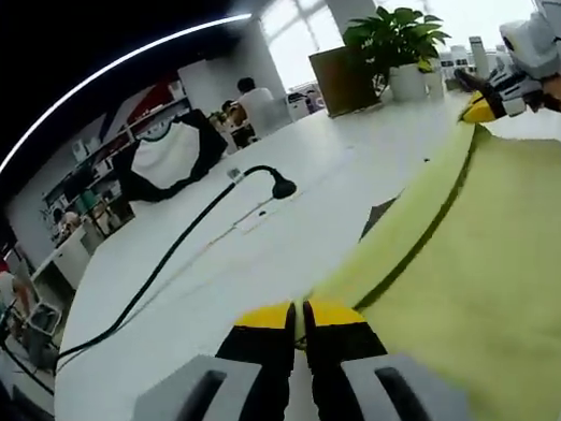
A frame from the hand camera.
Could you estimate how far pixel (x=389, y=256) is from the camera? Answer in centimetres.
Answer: 12.9cm.
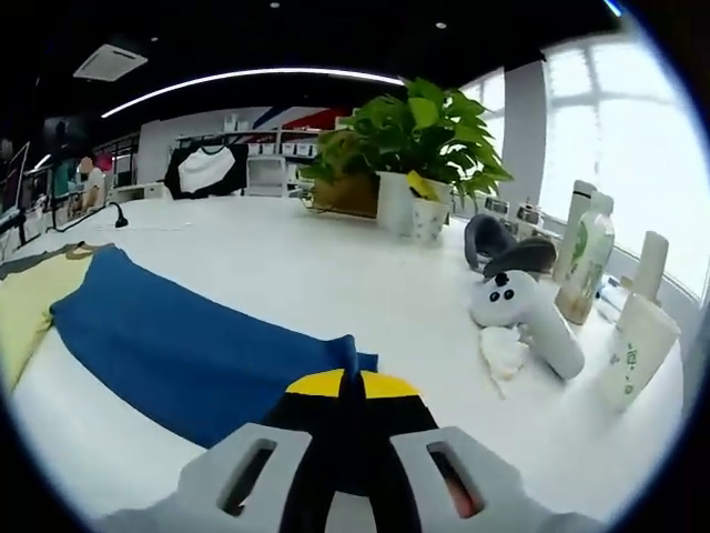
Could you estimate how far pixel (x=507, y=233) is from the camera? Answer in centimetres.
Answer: 33.5cm.
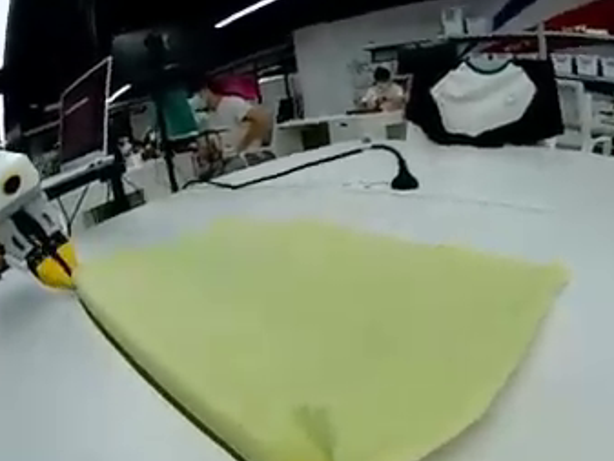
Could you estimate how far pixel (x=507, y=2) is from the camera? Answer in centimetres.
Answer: 407.2cm.
